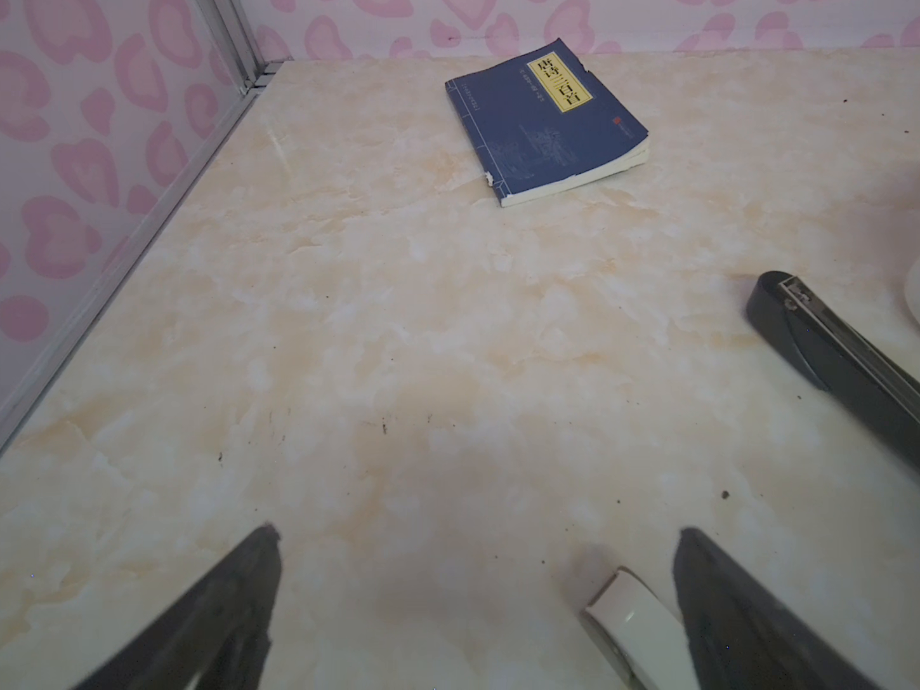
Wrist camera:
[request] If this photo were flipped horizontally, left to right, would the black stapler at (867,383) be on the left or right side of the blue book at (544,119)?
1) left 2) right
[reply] 1)
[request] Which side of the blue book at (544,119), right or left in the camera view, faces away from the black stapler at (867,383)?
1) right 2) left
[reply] 2)
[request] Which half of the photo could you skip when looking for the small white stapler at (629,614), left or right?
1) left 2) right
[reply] 1)
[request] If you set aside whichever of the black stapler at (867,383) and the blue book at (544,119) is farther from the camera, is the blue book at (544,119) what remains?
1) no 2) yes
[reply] 1)
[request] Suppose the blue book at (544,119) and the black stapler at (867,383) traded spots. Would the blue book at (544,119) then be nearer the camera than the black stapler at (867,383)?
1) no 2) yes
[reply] 2)
